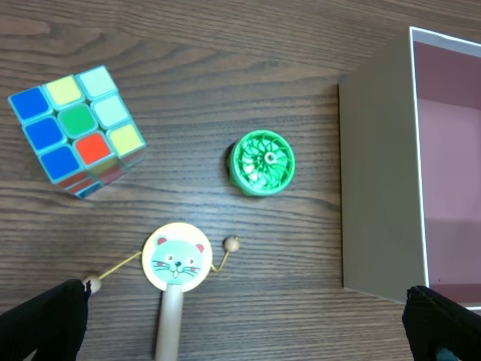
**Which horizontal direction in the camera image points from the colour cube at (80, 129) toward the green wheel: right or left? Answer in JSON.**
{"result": "right"}

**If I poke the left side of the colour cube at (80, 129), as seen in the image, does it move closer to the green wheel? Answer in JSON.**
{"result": "yes"}

